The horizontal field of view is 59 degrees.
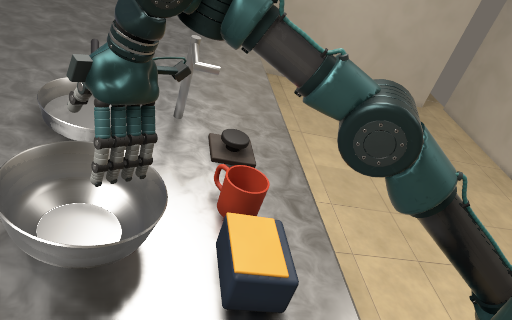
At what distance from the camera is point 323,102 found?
577 millimetres

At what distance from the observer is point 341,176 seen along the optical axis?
2.988 metres

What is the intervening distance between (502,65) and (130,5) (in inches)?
167.52

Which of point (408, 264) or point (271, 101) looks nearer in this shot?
point (271, 101)

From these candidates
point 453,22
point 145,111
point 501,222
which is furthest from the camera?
point 453,22

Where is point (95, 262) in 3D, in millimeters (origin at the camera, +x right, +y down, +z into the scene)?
(-234, 150, 666)

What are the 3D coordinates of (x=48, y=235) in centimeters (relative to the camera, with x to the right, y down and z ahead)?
(-33.7, 12.3, 74.2)

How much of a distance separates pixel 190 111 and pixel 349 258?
1.434 meters

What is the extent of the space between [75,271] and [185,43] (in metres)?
1.088

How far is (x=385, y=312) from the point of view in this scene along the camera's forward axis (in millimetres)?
2100

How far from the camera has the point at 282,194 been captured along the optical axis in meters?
1.041

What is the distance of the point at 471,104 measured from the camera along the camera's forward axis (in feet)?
14.186

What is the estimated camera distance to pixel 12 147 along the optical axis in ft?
2.956

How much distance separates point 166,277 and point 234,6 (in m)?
0.447

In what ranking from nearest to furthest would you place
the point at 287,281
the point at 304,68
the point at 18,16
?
1. the point at 304,68
2. the point at 287,281
3. the point at 18,16

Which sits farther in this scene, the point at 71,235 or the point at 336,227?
the point at 336,227

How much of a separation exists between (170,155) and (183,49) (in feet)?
2.147

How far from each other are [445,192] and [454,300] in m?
1.981

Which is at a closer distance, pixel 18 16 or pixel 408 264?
pixel 18 16

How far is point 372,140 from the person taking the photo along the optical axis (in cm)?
57.7

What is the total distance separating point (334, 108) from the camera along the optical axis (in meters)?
0.577

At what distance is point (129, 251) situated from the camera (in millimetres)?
698

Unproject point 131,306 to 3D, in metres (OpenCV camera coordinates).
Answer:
(-0.188, 0.221, 0.687)
